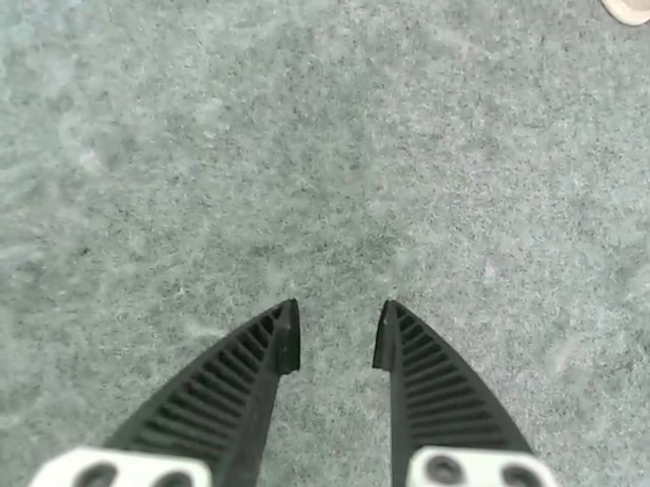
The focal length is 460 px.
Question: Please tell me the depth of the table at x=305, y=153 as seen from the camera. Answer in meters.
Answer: 0.196 meters.

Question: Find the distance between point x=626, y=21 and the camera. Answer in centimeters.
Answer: 26.3 centimeters.

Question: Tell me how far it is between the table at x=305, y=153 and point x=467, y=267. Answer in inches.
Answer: 3.4 inches.

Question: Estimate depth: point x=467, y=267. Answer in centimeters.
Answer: 20.4 centimeters.

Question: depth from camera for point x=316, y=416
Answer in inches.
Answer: 6.9 inches.

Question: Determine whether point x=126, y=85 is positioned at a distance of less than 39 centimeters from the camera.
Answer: Yes.

